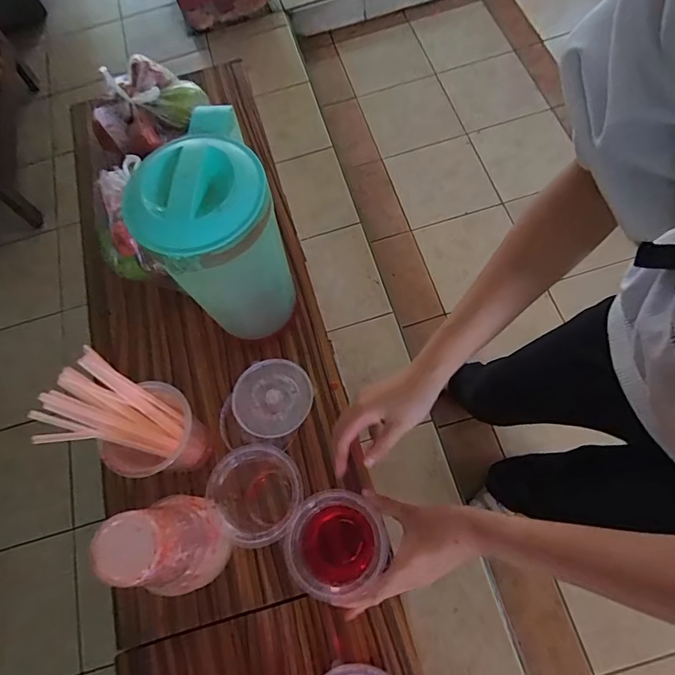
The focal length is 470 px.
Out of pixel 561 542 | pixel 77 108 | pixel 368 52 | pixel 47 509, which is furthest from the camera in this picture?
pixel 368 52

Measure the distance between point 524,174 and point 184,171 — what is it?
1377mm

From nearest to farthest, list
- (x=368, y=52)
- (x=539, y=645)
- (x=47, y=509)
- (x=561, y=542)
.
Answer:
(x=561, y=542), (x=539, y=645), (x=47, y=509), (x=368, y=52)

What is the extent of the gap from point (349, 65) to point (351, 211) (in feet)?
2.30

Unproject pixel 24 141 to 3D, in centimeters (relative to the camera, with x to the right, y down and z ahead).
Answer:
(-105.1, -65.8, 156.8)

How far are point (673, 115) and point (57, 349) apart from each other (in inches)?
55.46

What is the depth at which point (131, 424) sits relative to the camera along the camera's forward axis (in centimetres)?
45.5

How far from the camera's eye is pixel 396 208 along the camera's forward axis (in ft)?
4.84

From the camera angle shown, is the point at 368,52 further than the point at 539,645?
Yes

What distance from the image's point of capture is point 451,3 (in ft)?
6.19

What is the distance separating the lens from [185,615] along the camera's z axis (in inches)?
19.42

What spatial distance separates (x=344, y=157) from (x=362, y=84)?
367 mm

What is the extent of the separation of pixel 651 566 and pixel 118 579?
389 mm

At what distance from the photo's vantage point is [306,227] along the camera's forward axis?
1.36m

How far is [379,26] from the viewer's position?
1.85 meters

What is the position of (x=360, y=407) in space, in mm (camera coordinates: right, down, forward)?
(22, 67, 442)

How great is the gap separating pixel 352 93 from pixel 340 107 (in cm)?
8.5

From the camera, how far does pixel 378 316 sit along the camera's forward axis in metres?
1.25

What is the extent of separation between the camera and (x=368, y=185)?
151.8cm

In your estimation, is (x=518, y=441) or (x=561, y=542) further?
(x=518, y=441)

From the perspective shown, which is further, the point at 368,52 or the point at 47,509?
the point at 368,52

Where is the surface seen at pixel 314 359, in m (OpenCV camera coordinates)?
(-0.028, 0.027, 0.573)

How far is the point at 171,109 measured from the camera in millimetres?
605
